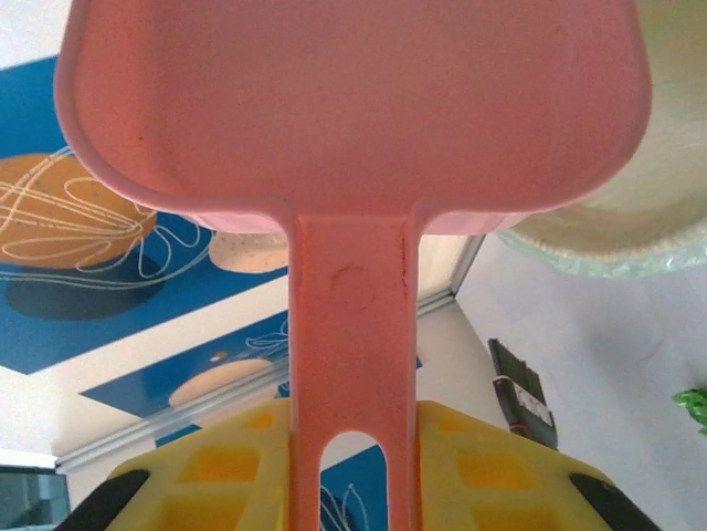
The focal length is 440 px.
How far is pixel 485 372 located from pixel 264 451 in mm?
1014

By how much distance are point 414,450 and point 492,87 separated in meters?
0.106

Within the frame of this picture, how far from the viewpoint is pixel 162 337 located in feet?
2.219

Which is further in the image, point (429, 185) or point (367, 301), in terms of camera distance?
point (429, 185)

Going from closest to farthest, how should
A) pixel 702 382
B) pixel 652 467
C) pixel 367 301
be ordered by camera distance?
pixel 367 301
pixel 702 382
pixel 652 467

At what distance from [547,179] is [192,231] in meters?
0.443

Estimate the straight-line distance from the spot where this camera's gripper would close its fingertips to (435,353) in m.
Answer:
0.970

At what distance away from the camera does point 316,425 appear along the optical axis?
0.082m

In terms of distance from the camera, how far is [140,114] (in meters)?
0.124

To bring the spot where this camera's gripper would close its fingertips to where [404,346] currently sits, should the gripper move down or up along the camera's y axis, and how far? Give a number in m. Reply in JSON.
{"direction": "up", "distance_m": 0.018}

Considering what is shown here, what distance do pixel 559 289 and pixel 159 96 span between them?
24.69 inches

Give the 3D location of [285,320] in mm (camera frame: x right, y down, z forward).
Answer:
(-124, 103, 817)

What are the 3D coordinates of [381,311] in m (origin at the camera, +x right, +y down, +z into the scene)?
(0.006, 0.009, 0.086)

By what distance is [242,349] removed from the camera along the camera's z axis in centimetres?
84.6

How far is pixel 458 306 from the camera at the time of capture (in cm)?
108.0

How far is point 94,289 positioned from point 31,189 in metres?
0.173

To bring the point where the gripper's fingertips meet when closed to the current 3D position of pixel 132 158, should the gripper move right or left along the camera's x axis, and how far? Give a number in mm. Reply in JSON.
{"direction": "left", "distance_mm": 60}

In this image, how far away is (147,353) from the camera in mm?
695

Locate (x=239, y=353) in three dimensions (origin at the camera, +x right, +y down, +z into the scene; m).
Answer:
(-0.222, 0.173, 0.857)

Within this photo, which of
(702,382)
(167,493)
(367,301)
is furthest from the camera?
(702,382)

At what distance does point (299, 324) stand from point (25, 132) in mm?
352

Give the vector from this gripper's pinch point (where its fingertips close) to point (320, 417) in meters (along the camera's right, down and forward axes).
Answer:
(-0.007, -0.005, -0.011)

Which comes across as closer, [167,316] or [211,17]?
[211,17]

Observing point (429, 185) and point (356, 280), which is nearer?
point (356, 280)

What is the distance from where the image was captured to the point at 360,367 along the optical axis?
3.34 inches

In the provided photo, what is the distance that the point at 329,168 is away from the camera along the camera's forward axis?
0.128 metres

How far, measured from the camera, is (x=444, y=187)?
128 mm
